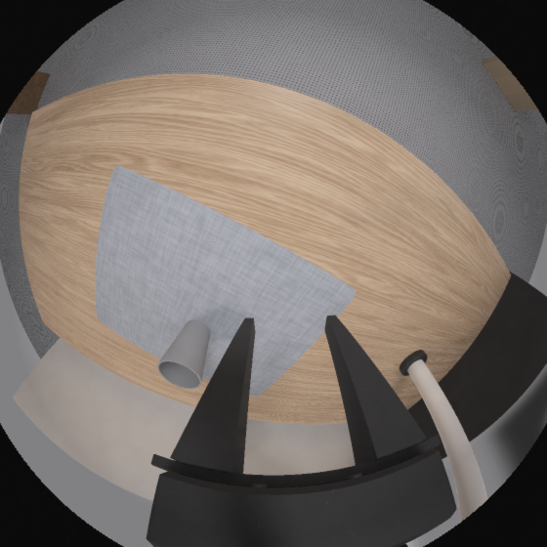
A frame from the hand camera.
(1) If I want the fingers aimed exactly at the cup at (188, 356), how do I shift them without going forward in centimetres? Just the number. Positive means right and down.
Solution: -13.6, 11.5
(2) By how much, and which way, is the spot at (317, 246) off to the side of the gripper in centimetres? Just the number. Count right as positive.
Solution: 5.1
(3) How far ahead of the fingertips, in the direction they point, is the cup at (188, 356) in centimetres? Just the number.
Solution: 5.5
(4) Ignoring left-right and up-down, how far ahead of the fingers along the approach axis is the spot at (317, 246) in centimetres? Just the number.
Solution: 15.2
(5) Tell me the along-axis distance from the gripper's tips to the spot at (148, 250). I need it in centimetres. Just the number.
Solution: 14.6
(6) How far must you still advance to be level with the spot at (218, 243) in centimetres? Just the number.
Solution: 14.9
